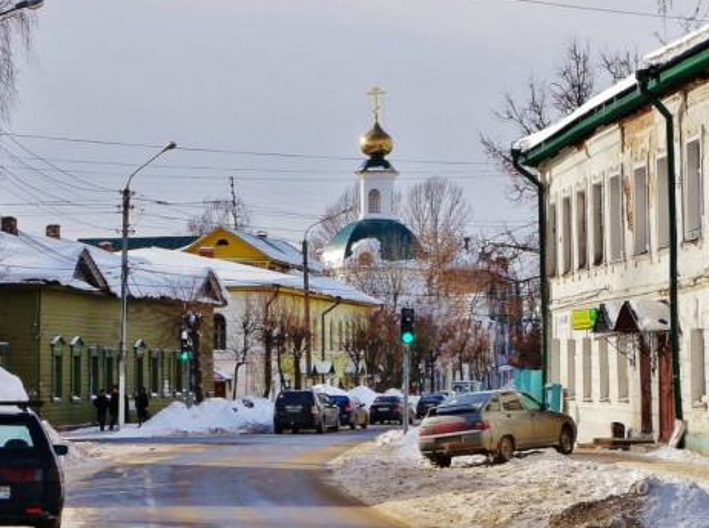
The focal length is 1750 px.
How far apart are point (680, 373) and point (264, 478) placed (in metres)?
8.71

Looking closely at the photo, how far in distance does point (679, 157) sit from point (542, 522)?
1652cm

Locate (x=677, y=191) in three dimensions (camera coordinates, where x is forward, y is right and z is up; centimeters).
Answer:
(3422, 633, 143)

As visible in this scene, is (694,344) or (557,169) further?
(557,169)

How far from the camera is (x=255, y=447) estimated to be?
47.5 metres

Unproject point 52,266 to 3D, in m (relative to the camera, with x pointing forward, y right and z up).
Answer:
(62.09, -10.66, -0.08)

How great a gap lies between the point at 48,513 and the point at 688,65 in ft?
60.6

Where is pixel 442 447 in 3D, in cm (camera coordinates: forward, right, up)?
(3233, 163, -338)

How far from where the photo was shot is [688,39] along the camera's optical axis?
31715 millimetres

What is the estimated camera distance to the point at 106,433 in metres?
60.8

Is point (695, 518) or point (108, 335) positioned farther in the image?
point (108, 335)

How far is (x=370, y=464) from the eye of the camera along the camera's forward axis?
34.4 meters

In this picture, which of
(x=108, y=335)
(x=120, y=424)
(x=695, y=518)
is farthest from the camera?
(x=108, y=335)

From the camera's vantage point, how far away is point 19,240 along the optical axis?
65853 mm

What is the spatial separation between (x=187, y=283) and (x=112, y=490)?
4976cm

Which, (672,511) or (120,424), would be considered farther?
(120,424)

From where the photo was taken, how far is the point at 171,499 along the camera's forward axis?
25492 millimetres

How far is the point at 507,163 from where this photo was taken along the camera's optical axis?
6072 cm

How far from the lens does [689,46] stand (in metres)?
31.7

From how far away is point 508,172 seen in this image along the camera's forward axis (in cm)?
6094

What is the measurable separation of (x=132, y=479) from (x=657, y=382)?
1171 centimetres

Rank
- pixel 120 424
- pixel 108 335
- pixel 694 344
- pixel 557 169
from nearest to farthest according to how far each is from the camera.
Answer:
pixel 694 344, pixel 557 169, pixel 120 424, pixel 108 335

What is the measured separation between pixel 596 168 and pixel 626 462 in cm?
1208
